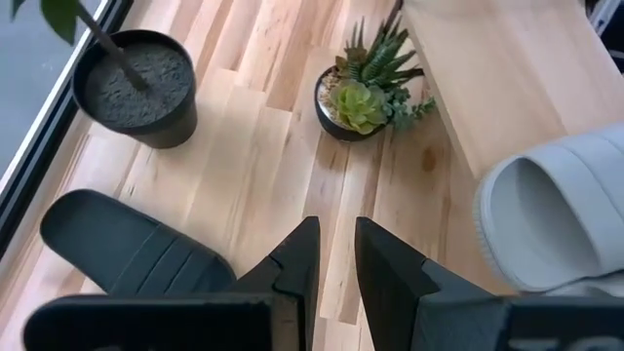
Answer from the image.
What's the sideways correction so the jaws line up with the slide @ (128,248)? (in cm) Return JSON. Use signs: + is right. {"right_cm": -20.5}
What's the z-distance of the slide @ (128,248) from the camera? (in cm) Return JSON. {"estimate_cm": 32.7}
